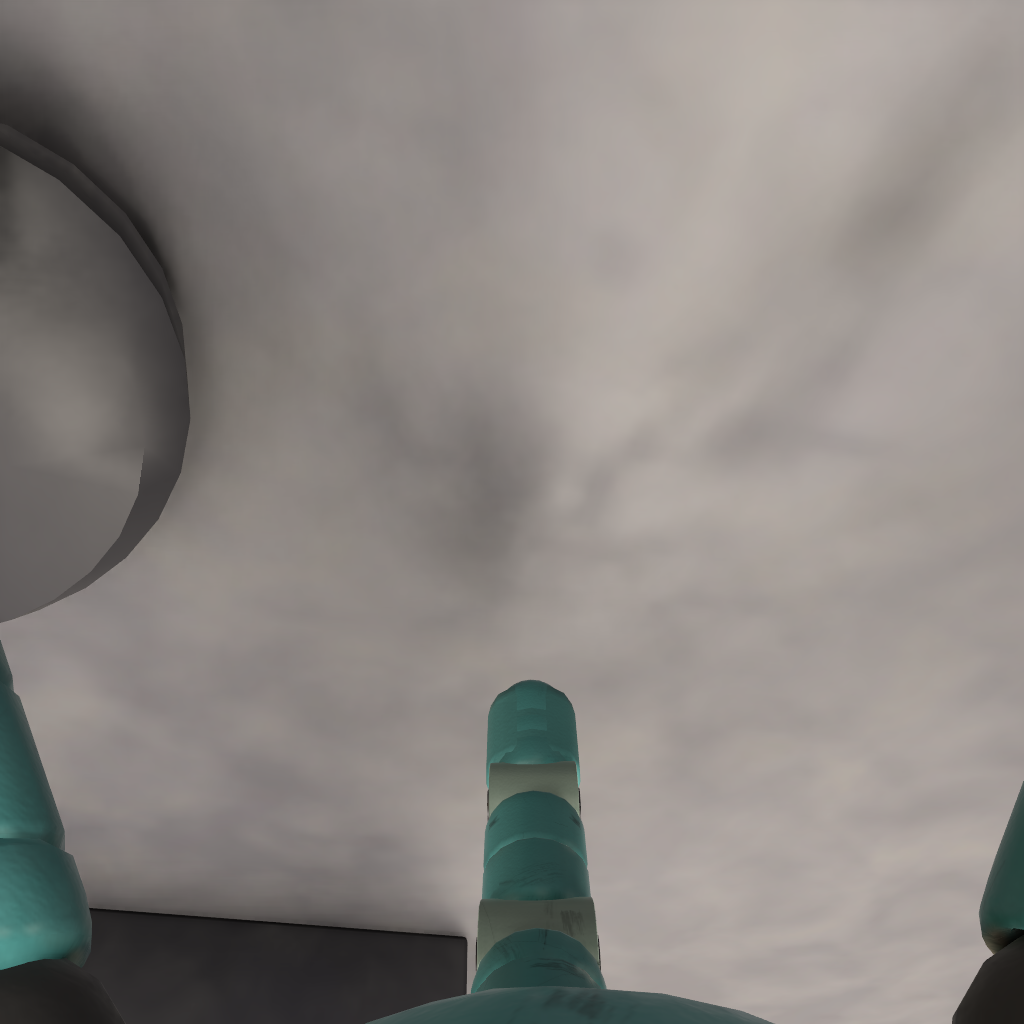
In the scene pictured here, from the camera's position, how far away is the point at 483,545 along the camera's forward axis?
204 mm

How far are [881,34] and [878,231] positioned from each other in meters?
0.032

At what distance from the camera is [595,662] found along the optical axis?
0.767 ft

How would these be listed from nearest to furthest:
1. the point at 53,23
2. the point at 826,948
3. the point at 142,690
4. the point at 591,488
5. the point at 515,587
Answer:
the point at 53,23 → the point at 591,488 → the point at 515,587 → the point at 142,690 → the point at 826,948

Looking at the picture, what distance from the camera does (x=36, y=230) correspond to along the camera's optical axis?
12.4cm

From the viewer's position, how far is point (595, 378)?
0.568ft

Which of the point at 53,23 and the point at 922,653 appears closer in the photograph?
the point at 53,23

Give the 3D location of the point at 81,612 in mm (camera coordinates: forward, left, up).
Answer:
(217, 103, -24)

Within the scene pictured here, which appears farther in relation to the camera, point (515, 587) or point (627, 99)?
point (515, 587)

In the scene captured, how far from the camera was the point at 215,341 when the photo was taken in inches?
6.54

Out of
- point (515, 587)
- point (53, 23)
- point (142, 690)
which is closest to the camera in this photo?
point (53, 23)

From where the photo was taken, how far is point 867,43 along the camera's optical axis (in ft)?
0.436

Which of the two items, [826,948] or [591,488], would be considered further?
[826,948]

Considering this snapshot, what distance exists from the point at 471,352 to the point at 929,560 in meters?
0.118

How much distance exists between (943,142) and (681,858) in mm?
242

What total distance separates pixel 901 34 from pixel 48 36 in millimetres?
123

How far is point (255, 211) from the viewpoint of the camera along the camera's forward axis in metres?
0.149

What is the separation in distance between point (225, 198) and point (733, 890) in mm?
288

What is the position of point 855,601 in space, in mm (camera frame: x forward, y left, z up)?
(219, -83, -22)

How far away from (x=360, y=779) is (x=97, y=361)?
170 millimetres

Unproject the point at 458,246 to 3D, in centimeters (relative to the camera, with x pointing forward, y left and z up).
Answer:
(15.4, 0.9, 4.5)

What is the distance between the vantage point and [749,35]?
0.132m

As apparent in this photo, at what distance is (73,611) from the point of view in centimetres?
21.7
